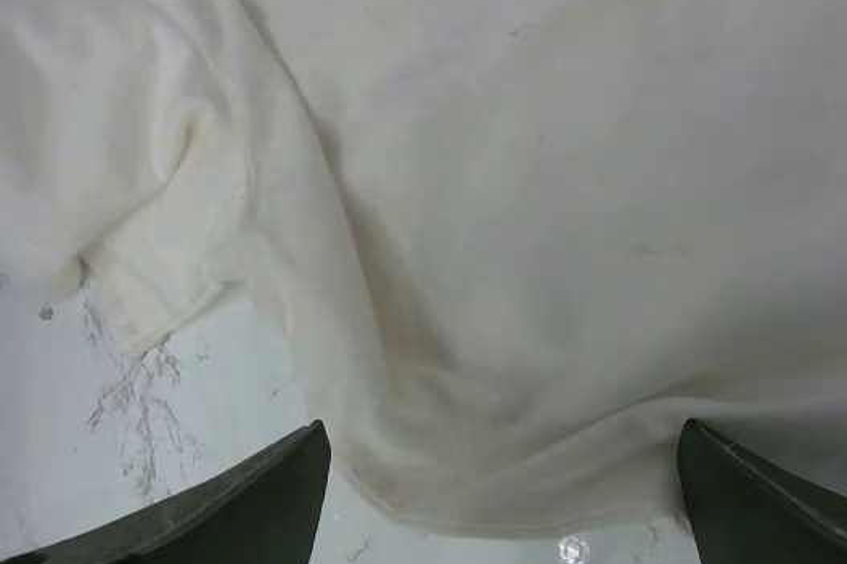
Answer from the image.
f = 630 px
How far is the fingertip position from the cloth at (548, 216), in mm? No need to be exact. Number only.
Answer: 60
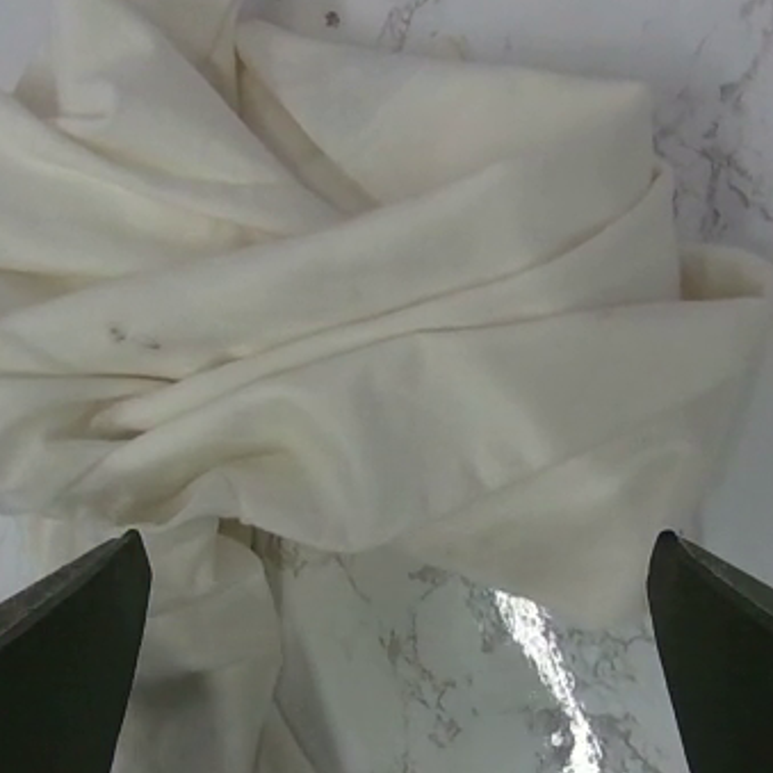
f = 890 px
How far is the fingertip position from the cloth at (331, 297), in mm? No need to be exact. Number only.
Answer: 107
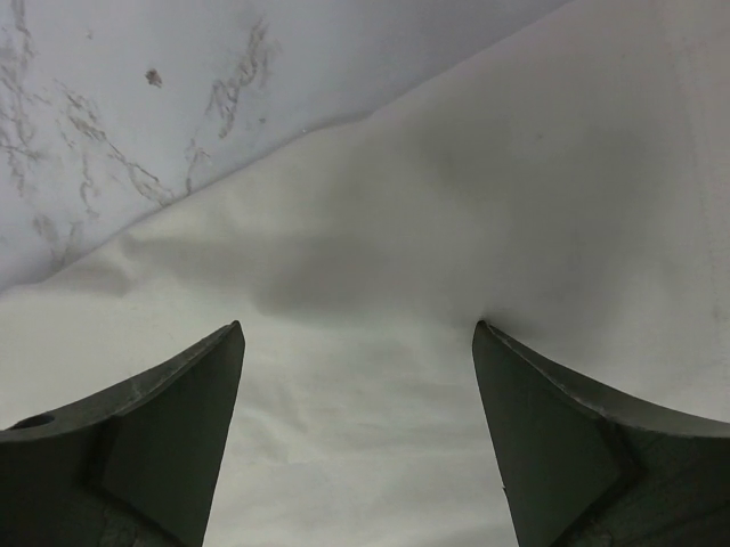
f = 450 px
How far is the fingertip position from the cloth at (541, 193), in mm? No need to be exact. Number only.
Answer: 73
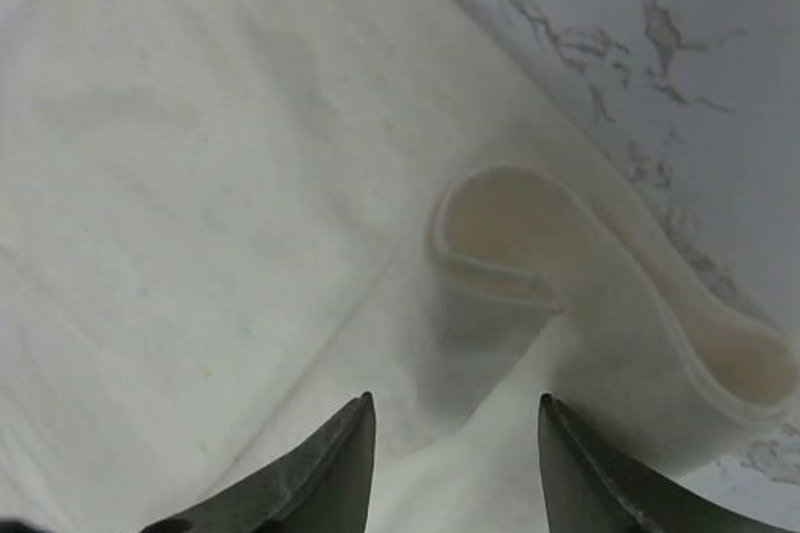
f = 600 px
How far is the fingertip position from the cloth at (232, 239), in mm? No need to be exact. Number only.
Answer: 92
